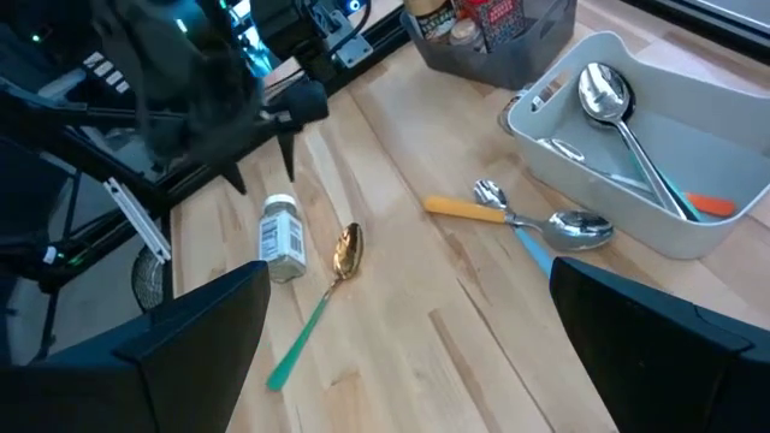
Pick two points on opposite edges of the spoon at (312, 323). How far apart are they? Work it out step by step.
True size ≈ 19.4 cm
Opposite edges: (279, 390), (360, 229)
Size in the image = √((360 − 279)² + (390 − 229)²) = 180 px
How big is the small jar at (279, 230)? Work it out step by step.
True size ≈ 11.5 cm
Opposite edges: (276, 195), (284, 281)
Size in the image = √((284 − 276)² + (281 − 195)²) = 86 px
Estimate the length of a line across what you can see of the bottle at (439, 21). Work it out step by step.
True size ≈ 5.3 cm
Opposite edges: (413, 21), (454, 21)
Size in the image = 454 − 413 = 41 px
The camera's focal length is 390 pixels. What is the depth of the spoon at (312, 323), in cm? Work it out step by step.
Depth = focal length × true size / size in the image = 390 × 19.4 / 180 = 42.0 cm
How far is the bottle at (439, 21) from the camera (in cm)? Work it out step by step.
Depth = focal length × true size / size in the image = 390 × 5.3 / 41 = 50.4 cm
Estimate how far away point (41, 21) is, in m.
1.402
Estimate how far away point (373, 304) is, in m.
0.422
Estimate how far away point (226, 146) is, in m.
0.354
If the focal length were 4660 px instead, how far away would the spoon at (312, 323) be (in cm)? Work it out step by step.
Depth = focal length × true size / size in the image = 4660 × 19.4 / 180 = 502.2 cm
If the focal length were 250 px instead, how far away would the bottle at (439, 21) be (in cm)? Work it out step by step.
Depth = focal length × true size / size in the image = 250 × 5.3 / 41 = 32.3 cm
